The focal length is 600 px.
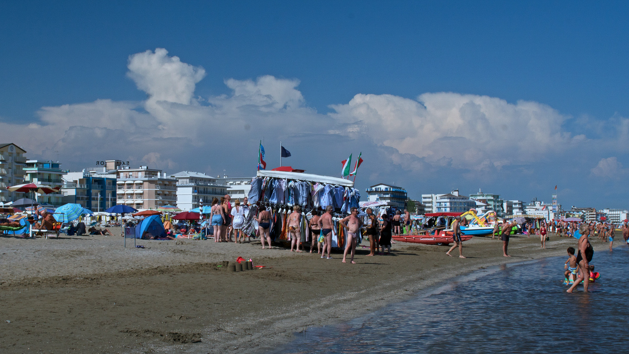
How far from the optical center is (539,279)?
65.7 ft

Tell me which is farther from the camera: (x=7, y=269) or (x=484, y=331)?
(x=7, y=269)

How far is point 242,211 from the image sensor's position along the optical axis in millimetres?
24268

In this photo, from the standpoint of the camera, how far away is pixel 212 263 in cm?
1659

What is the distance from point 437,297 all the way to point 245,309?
5.66 meters

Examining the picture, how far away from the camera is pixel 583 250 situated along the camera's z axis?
54.1ft

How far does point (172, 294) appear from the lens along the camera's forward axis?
11.3 meters

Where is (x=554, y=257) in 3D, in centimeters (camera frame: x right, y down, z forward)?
(1289, 437, 3342)

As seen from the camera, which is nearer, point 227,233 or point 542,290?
point 542,290

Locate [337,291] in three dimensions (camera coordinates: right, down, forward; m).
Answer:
(0.51, 2.69, 14.06)

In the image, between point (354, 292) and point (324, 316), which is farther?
point (354, 292)

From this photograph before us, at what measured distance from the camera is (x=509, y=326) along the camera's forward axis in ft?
35.6

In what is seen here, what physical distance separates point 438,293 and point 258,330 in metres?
7.31

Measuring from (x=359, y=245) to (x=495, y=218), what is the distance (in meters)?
27.0

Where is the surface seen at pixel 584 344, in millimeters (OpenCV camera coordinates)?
(4136, 2590, 9531)

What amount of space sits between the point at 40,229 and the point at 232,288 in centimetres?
1284

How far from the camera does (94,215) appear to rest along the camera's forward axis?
62609mm

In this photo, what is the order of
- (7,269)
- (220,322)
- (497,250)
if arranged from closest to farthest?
(220,322)
(7,269)
(497,250)

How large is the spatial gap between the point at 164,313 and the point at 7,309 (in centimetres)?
238

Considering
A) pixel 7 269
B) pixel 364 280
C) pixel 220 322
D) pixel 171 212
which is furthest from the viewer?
pixel 171 212

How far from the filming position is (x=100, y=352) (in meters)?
7.06

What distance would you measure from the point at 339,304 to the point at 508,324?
10.7 ft

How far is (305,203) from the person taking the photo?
22845 millimetres
